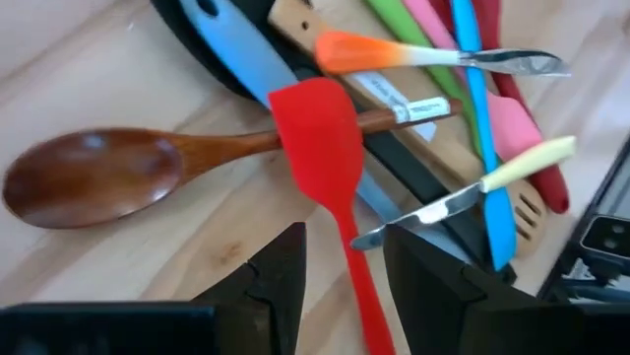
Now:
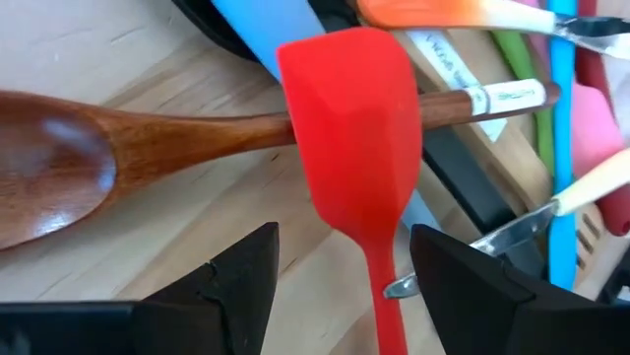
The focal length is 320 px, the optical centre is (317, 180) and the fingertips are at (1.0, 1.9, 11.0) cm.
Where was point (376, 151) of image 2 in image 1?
[331, 147]
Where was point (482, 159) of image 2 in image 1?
[420, 152]
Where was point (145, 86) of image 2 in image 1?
[192, 119]
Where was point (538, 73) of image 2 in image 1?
[463, 91]
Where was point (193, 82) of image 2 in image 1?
[221, 115]
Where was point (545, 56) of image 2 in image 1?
[465, 79]
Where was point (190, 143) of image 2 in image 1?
[222, 151]
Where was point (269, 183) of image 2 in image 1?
[270, 174]
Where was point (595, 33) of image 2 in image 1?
[495, 61]
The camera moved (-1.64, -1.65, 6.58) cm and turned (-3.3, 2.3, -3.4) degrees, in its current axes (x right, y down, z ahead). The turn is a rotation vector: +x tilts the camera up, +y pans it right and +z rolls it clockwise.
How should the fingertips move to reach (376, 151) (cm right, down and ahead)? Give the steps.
In image 1: (331, 147)
Lens distortion: small
With the camera's turn undone = (331, 147) rotated by (3.3, -2.3, 3.4) degrees = (321, 129)
Disparity in x = 321 − 376 = -55 px
Pixels from centre = 321 − 317 = 4 px
Depth = (focal length × move right − pixels from centre × move ahead) ÷ disparity = (320 × (-1.64) − 4 × 6.58) ÷ (-55) = (-524.8 − 26.32) ÷ (-55) = -551.12 ÷ (-55) = 10.0 cm
Right of the camera = (x − centre x) × depth ÷ focal length = (376 − 317) × 10.0 ÷ 320 = 1.8 cm
Down from the camera = (y − centre y) × depth ÷ focal length = (151 − 180) × 10.0 ÷ 320 = -0.9 cm
From the fingertips = (right, down, depth) − fingertips = (1.8, -0.9, 10.0) − (1.0, 1.9, 11.0) = (0.8, -2.8, -1.0) cm
Between the fingers? no
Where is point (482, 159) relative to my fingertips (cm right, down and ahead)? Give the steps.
In image 1: (420, 152)
Lens distortion: small
With the camera's turn undone = (420, 152) rotated by (3.3, -2.3, 3.4) degrees = (409, 140)
Disparity in x = 409 − 482 = -73 px
Pixels from centre = 409 − 317 = 92 px
Depth = (focal length × move right − pixels from centre × move ahead) ÷ disparity = (320 × (-1.64) − 92 × 6.58) ÷ (-73) = (-524.8 − 605.36) ÷ (-73) = -1130.16 ÷ (-73) = 15.5 cm
Right of the camera = (x − centre x) × depth ÷ focal length = (482 − 317) × 15.5 ÷ 320 = 8.0 cm
Down from the camera = (y − centre y) × depth ÷ focal length = (159 − 180) × 15.5 ÷ 320 = -1.0 cm
From the fingertips = (right, down, depth) − fingertips = (8.0, -1.0, 15.5) − (1.0, 1.9, 11.0) = (7.0, -2.9, 4.5) cm
Between the fingers? no
